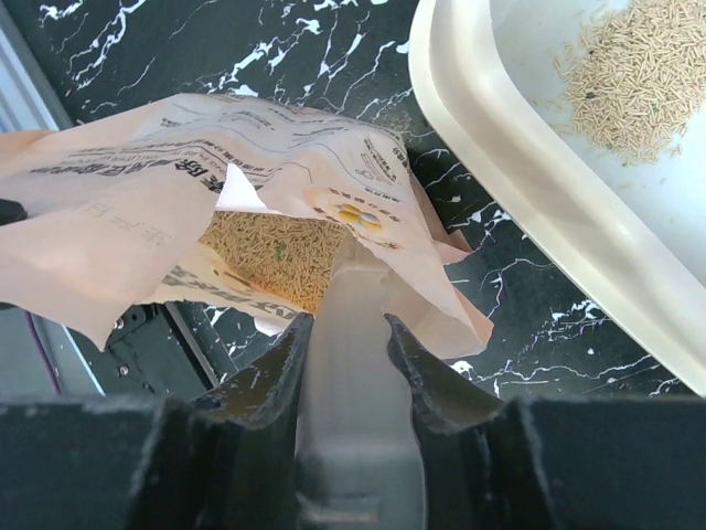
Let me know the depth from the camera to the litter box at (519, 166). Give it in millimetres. Approximately 211mm.
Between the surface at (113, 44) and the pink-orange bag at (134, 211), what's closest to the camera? The pink-orange bag at (134, 211).
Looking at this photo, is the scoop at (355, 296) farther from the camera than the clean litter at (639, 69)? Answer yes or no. No.
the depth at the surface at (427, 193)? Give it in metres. Approximately 0.344m.
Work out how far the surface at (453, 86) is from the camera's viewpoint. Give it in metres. Approximately 0.211m.
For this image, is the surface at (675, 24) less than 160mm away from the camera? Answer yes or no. No.
